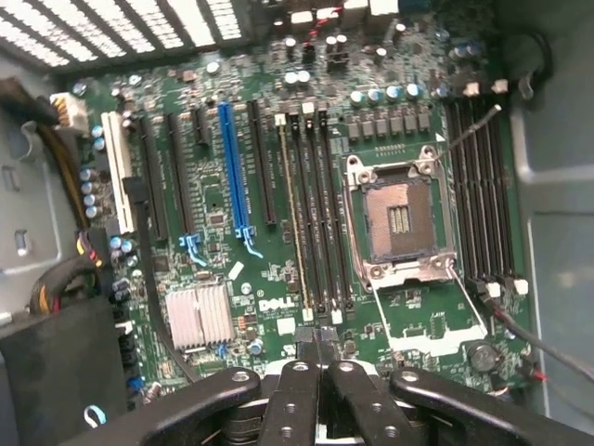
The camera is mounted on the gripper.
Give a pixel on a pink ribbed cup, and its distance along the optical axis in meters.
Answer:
no pink ribbed cup visible
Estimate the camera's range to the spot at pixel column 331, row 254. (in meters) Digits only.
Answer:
0.274
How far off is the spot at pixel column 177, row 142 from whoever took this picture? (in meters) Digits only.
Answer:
0.265
